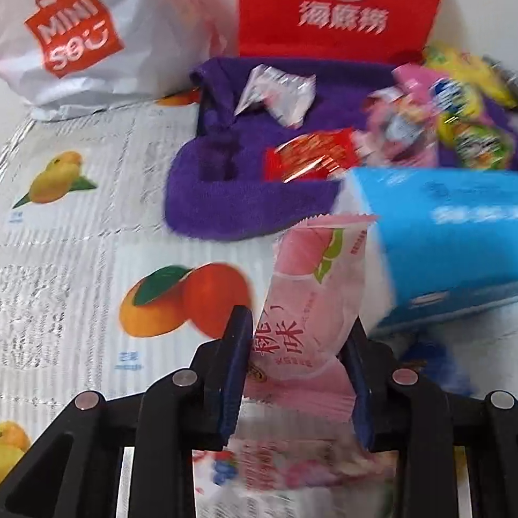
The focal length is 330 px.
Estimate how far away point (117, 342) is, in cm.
16.1
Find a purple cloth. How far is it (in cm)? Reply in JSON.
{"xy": [219, 196], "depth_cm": 19.2}
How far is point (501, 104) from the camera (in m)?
0.405
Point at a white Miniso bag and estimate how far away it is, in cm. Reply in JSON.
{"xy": [85, 15], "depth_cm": 21.0}
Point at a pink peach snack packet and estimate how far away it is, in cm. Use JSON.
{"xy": [312, 305], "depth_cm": 9.4}
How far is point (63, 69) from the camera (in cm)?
24.1
